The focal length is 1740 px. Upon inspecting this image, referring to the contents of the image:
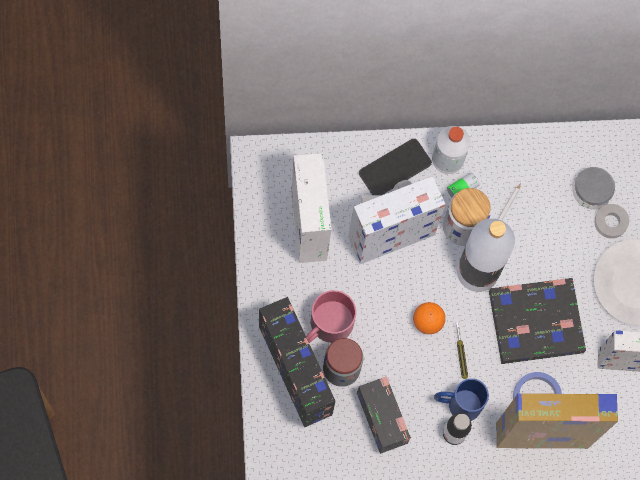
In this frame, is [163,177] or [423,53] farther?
[163,177]

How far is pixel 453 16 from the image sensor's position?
11.721 feet

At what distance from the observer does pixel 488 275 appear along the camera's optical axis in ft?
11.35

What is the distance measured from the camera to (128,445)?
437.5 centimetres

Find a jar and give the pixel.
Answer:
[465, 214]

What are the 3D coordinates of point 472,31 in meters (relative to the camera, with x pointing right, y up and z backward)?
(0.321, 0.439, -3.654)

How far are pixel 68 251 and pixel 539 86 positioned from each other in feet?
4.35

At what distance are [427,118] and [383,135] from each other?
0.50 m

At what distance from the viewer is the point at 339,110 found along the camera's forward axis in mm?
4065

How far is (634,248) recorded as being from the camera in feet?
11.84

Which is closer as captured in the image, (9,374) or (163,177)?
(9,374)

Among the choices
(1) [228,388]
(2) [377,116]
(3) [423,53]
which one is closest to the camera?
(3) [423,53]

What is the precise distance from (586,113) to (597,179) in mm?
589

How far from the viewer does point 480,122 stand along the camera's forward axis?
4.20 m

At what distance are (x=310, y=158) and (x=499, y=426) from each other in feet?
2.14

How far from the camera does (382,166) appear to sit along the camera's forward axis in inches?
143.49

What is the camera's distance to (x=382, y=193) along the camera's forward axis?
11.905ft

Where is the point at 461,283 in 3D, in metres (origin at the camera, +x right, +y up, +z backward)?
(0.292, -0.090, -3.586)
